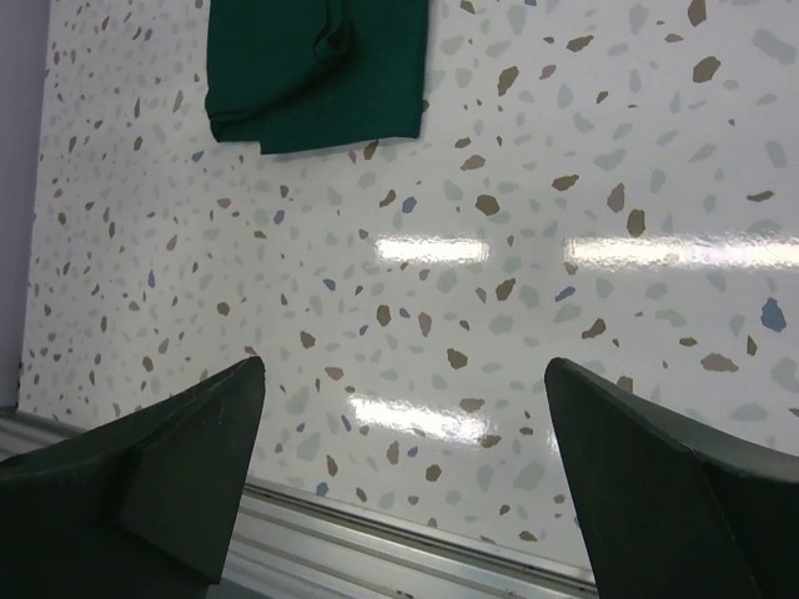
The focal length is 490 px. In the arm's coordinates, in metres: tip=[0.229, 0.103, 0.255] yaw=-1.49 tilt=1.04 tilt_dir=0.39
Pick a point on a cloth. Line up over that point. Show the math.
Cloth: at (308, 74)
Spot straight below the gripper: (558, 356)
Offset right in the picture ≈ -0.213 m
Offset up in the picture ≈ 0.261 m
Picture right, in the arm's axes = (cos(yaw), sin(yaw)) = (cos(-1.49), sin(-1.49)) = (0.081, -0.997)
Picture up, in the arm's axes = (-sin(yaw), cos(yaw)) = (0.997, 0.081)
Move = offset right × picture right + offset up × picture up = -0.213 × (0.081, -0.997) + 0.261 × (0.997, 0.081) = (0.243, 0.234) m
New position = tip + move = (0.229, 0.103) + (0.243, 0.234) = (0.472, 0.337) m
Distance to move = √(0.243² + 0.234²) = 0.337 m
Lined up before moving (within 0.02 m)? 0.337 ≥ 0.02, so no
